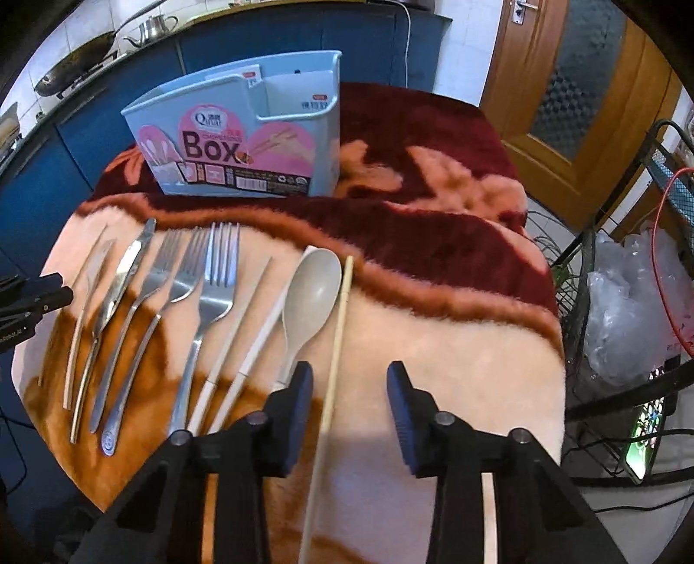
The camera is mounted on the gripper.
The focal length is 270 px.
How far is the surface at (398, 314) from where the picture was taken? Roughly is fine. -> approximately 151 mm
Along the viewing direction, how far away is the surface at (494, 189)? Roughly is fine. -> approximately 211 mm
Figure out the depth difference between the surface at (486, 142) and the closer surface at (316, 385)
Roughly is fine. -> approximately 118 mm
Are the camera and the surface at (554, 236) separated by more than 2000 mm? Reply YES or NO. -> NO
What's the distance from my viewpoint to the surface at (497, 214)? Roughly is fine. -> approximately 205 mm
